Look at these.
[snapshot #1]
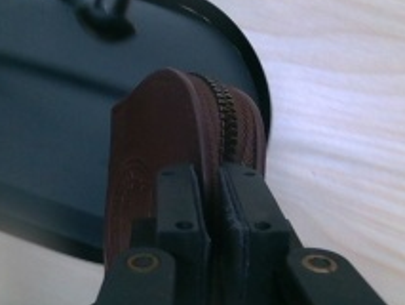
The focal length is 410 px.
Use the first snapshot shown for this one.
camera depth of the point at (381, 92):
24 centimetres
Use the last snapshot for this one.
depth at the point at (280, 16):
25 centimetres
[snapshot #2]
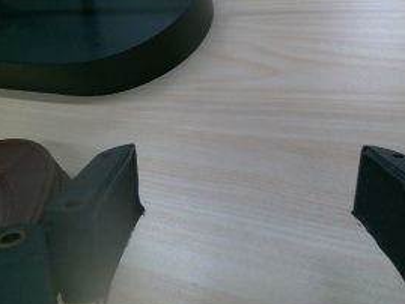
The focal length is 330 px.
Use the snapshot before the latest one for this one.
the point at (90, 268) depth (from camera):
24 centimetres
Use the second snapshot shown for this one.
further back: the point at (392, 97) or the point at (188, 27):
The point at (188, 27)
